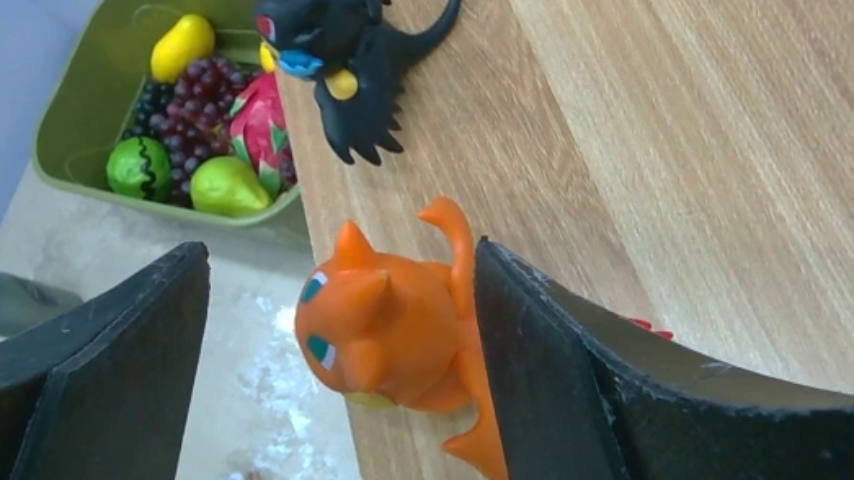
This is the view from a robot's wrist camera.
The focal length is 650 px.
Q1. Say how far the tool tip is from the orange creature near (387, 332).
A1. approximately 0.9 in

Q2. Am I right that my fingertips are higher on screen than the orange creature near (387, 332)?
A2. yes

